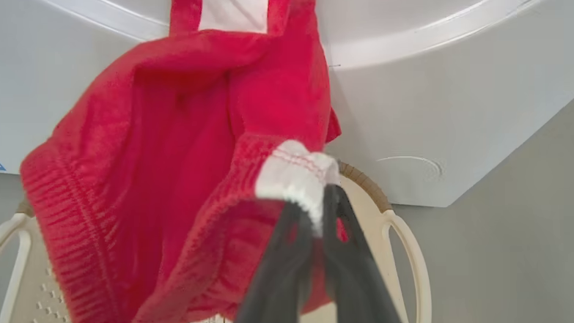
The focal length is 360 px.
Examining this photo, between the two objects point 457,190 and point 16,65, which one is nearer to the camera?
point 16,65

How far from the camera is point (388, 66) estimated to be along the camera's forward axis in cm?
25.3

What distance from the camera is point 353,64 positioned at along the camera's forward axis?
0.253 meters

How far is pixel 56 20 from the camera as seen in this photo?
21.6 cm

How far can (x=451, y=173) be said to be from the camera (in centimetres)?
40.0

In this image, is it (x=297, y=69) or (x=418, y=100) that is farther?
(x=418, y=100)

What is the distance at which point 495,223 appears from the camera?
45.9cm

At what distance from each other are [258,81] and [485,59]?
0.182 m

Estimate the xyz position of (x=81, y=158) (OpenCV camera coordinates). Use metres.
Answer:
(-0.067, -0.001, 0.125)

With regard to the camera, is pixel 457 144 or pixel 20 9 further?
pixel 457 144

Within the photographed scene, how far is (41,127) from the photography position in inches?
11.93

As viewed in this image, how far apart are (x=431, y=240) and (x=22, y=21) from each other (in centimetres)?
43.4

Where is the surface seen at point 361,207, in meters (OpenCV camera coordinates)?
(0.065, 0.041, 0.313)

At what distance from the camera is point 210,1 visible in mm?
166

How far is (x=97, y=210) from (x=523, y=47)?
0.276m

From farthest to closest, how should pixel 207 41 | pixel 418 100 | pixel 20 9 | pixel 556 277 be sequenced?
pixel 556 277, pixel 418 100, pixel 20 9, pixel 207 41

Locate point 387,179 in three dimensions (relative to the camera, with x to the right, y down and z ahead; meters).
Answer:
(0.116, 0.022, 0.411)

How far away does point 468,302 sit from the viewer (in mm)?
398

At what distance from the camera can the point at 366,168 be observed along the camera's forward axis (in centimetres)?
38.6

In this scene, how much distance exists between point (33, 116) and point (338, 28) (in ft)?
0.790

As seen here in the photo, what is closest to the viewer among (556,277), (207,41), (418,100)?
(207,41)

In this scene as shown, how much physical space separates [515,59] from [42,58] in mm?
330

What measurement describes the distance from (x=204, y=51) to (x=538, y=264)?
1.614ft
